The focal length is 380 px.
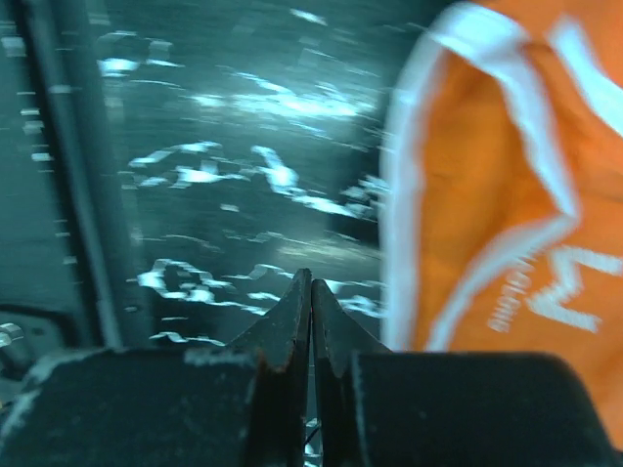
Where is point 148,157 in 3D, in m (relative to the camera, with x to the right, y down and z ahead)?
(-0.076, -0.035, 0.178)

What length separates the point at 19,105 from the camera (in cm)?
18.0

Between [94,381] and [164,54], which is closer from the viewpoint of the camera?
[94,381]

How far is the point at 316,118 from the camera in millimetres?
156

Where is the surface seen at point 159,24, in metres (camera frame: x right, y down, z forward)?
(-0.061, -0.085, 0.155)

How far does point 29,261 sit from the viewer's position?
0.704 feet

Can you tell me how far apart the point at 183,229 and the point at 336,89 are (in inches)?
3.89

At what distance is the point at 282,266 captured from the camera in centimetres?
18.5

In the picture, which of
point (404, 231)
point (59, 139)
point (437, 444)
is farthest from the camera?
point (59, 139)

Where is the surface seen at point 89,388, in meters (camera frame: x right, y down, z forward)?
(-0.019, 0.013, 0.032)

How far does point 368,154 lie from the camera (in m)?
0.157

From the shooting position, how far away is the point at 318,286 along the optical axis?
0.429 feet

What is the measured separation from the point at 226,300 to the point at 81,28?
13.9cm

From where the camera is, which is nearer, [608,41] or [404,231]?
[608,41]

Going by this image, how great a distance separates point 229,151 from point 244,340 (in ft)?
0.345

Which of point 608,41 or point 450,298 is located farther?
point 450,298

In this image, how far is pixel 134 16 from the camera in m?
0.156

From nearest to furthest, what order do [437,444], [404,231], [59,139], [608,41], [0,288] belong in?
[437,444], [608,41], [404,231], [59,139], [0,288]

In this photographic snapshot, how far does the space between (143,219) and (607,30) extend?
198 mm

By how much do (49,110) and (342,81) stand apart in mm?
145

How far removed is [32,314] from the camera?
224 mm

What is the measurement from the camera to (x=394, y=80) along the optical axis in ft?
0.474

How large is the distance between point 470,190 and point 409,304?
57 millimetres
